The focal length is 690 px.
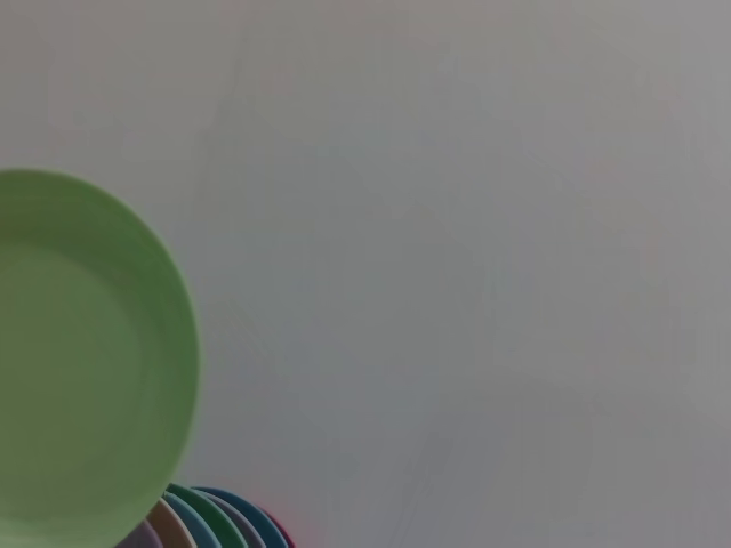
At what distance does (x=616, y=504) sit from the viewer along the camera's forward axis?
21.01 inches

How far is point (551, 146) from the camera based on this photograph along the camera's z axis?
62.6cm

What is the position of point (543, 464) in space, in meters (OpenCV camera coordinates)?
(0.134, 0.149, 0.550)

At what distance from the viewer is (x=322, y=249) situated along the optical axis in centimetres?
63.8

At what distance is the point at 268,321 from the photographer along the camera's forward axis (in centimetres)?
62.8

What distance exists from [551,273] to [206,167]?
34.8 centimetres

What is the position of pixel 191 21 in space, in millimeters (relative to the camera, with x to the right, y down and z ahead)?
(-190, -267, 730)

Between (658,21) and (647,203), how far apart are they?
0.591 feet

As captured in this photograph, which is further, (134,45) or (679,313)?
(134,45)

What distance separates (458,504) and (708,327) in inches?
9.62

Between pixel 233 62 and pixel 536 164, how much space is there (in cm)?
32.8

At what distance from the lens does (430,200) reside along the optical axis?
63.3cm

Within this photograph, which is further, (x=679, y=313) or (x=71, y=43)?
(x=71, y=43)

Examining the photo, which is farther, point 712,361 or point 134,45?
point 134,45

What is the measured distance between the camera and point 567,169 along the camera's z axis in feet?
2.023

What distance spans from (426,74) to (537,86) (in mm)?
106

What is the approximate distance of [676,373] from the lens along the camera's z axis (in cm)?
55.1

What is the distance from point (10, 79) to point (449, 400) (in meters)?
0.561

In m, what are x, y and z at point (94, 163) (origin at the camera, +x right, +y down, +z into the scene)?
(-0.283, -0.114, 0.707)

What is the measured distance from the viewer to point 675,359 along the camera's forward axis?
1.819ft

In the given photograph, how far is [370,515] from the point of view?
56.4 cm
